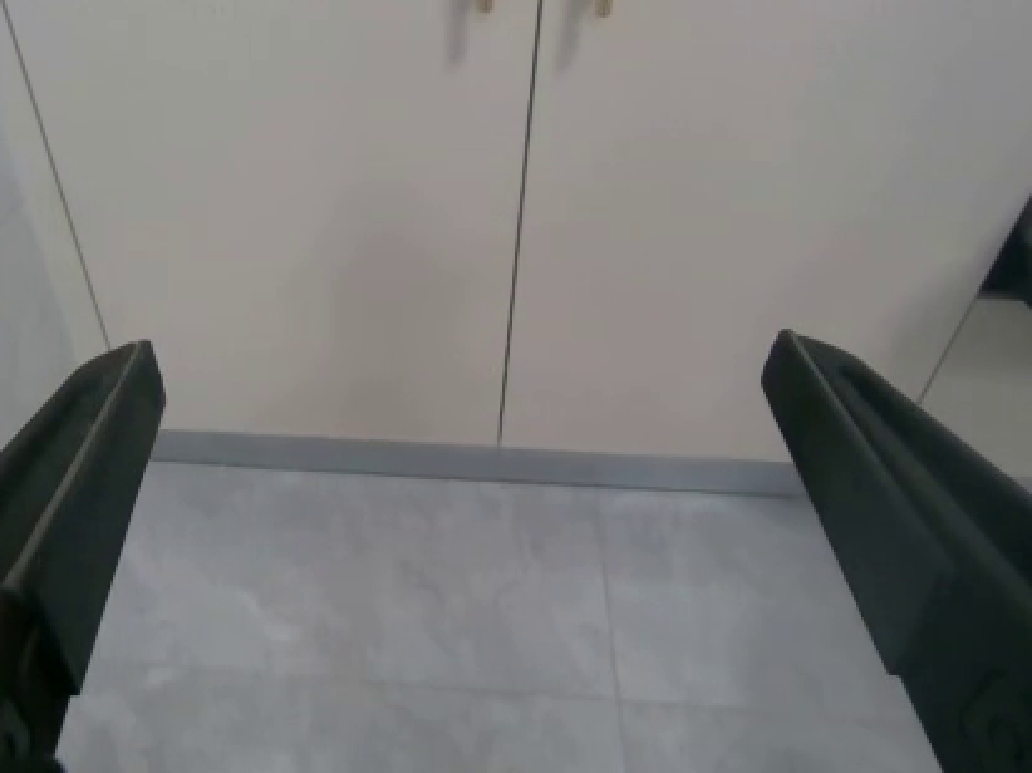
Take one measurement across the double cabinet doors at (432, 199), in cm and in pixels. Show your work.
Real span ≈ 79.5 cm
Opposite edges: (69, 199), (1025, 199)
Span in the image = 1025 - 69 = 956 px
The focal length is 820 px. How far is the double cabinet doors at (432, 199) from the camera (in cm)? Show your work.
Distance = focal length * real span / span in the image = 820 * 79.5 / 956 = 68.2 cm
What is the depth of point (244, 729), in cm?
77.4
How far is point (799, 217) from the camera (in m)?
0.680
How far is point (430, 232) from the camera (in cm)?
71.3
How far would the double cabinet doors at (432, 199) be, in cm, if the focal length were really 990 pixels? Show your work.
Distance = focal length * real span / span in the image = 990 * 79.5 / 956 = 82.3 cm
